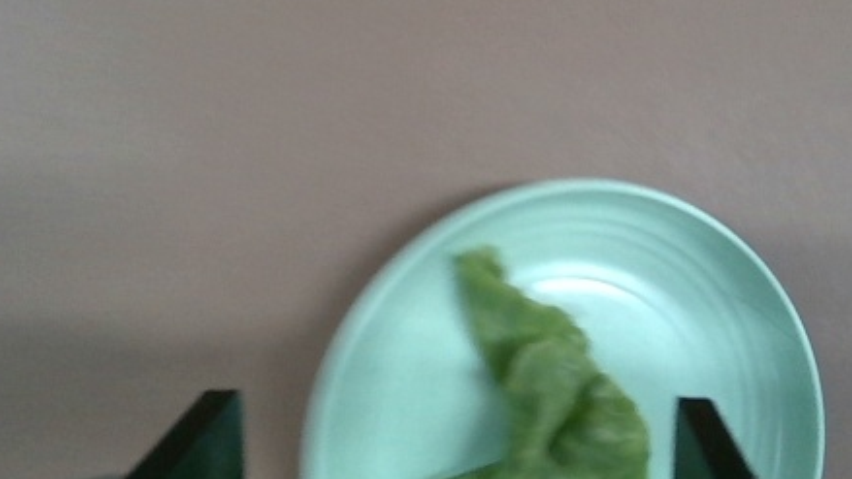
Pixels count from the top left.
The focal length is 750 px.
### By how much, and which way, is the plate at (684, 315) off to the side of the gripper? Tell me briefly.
From here, 3.2 inches to the right.

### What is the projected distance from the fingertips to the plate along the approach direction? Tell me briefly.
5.4 inches or so.

